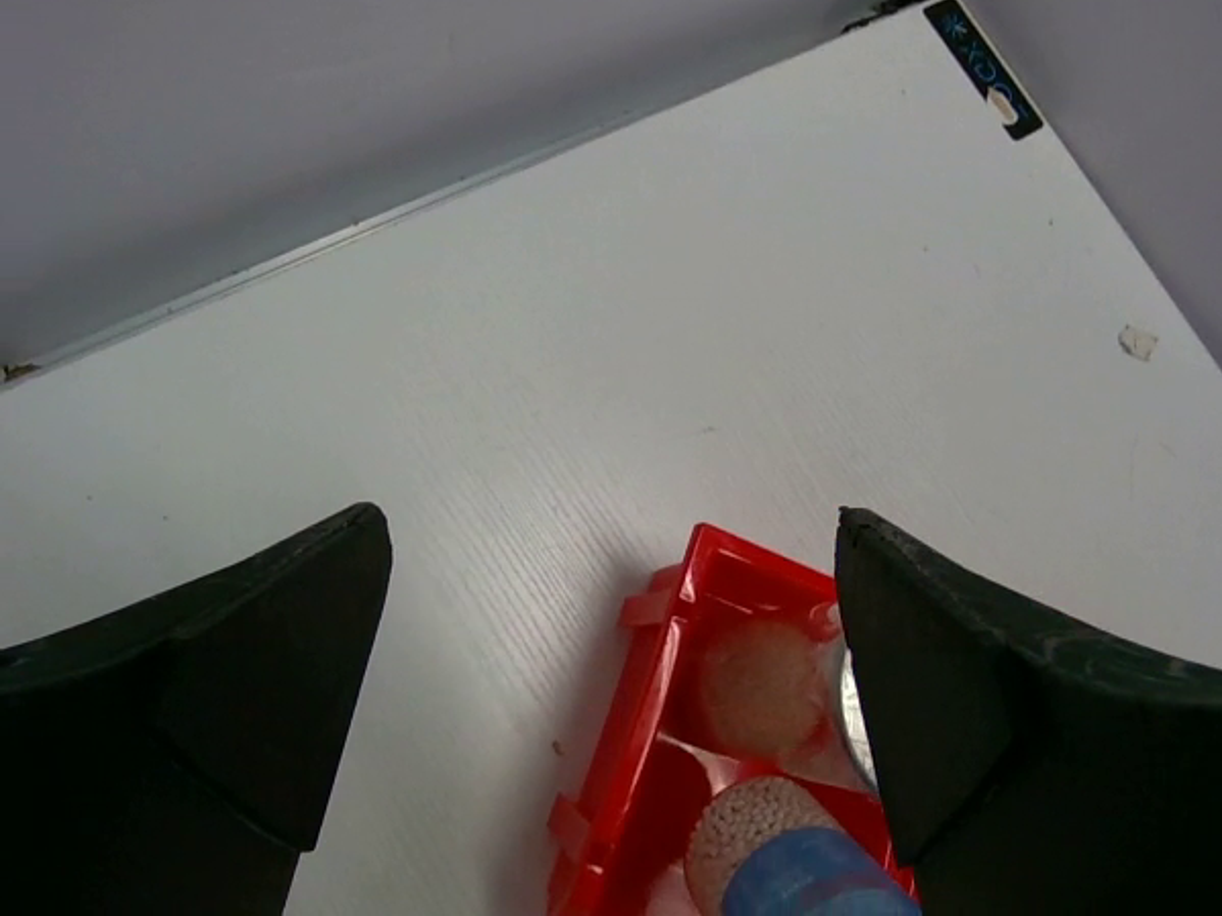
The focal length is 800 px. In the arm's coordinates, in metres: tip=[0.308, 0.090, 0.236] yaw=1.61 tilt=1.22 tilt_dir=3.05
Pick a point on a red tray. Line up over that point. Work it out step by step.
Red tray: at (604, 823)
Spot straight below the gripper: (459, 619)
Error right in the picture ~ 0.045 m
Error up in the picture ~ -0.073 m
Picture right, in the arm's axes = (cos(yaw), sin(yaw)) = (cos(1.61), sin(1.61)) = (-0.039, 0.999)
Picture up, in the arm's axes = (-sin(yaw), cos(yaw)) = (-0.999, -0.039)
Move = error right * picture right + error up * picture up = 0.045 * (-0.039, 0.999) + (-0.073) * (-0.999, -0.039) = (0.071, 0.048) m
New position = tip + move = (0.308, 0.090) + (0.071, 0.048) = (0.379, 0.138) m
Length of the move = sqrt(0.071**2 + 0.048**2) = 0.086 m
Lined up before the move (within 0.02 m)? 0.086 >= 0.02, so no
